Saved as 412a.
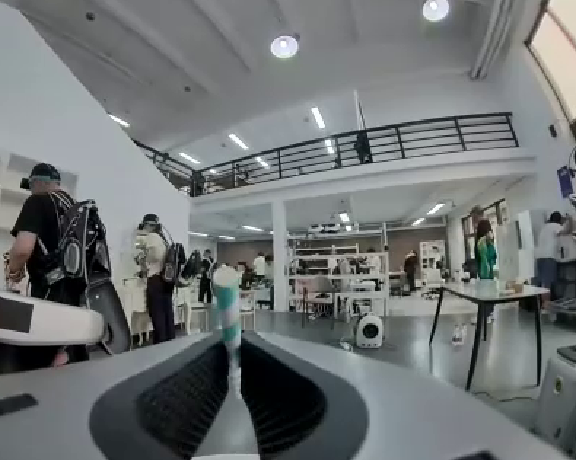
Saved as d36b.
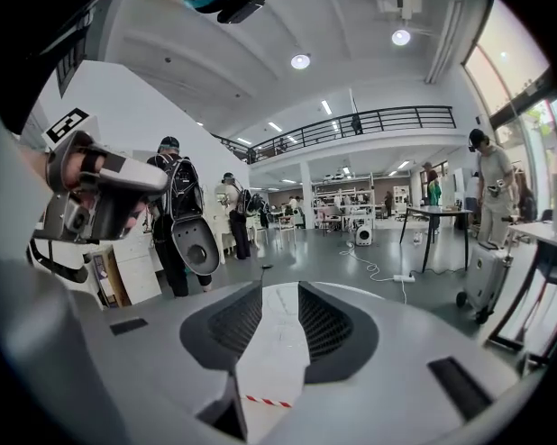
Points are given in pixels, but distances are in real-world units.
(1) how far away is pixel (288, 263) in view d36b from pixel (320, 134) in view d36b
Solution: About 4.94 metres.
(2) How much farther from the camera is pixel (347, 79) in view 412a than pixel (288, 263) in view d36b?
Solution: 2.64 metres.
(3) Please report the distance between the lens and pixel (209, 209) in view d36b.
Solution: About 2.46 metres.
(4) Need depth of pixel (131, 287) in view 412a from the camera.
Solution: About 2.00 metres.
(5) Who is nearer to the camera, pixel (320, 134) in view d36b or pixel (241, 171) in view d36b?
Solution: Pixel (241, 171) in view d36b.
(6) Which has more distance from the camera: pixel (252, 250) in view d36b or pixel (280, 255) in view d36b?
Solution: Pixel (252, 250) in view d36b.
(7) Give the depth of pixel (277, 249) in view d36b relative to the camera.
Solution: About 3.00 metres.
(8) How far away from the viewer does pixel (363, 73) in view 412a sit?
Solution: About 4.71 metres.
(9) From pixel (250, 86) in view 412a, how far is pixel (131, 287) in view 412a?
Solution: About 6.04 metres.
